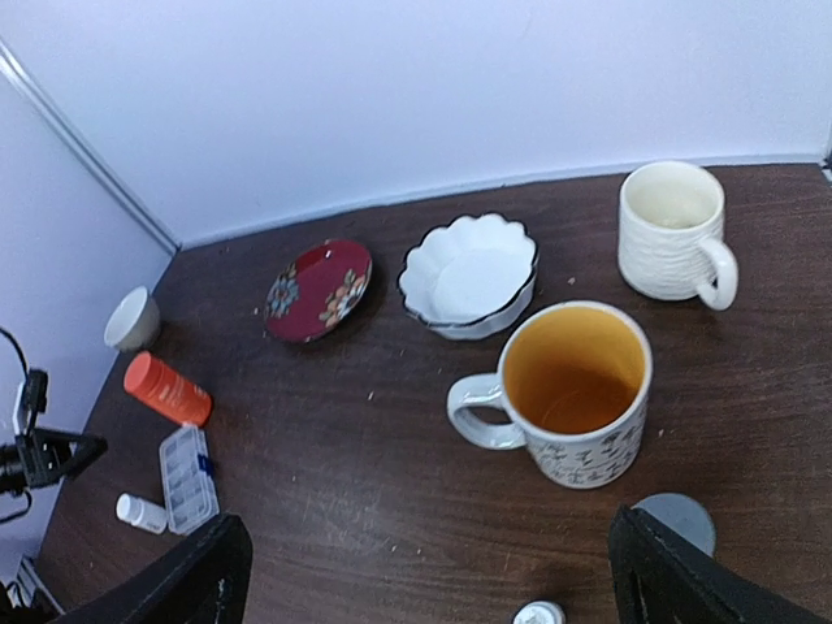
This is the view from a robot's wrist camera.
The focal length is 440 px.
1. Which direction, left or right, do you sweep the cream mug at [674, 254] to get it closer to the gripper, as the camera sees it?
left
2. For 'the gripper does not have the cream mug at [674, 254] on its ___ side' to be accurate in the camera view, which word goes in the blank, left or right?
left
